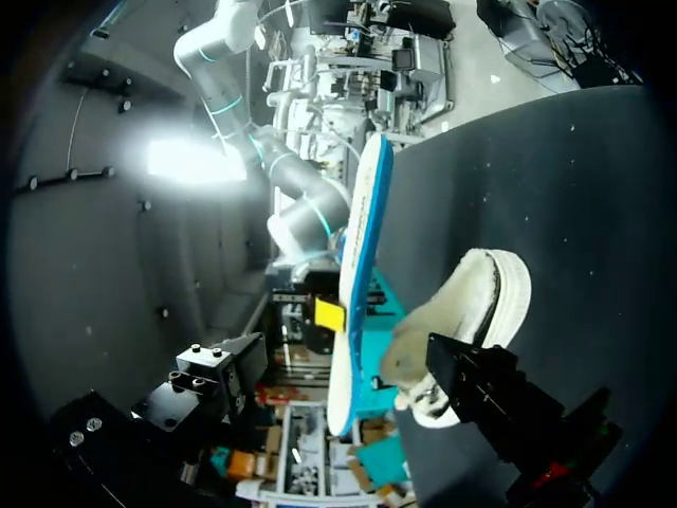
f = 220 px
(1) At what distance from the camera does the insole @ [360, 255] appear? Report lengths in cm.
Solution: 12.2 centimetres.
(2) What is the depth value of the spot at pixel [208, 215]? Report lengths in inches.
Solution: 121.7 inches.
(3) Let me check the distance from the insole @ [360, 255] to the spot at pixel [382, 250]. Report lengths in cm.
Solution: 63.5 centimetres.
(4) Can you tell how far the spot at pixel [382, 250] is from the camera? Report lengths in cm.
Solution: 74.5 centimetres.
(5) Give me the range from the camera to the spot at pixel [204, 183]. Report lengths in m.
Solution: 2.807 metres.
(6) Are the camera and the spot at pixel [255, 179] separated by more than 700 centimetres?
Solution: No.
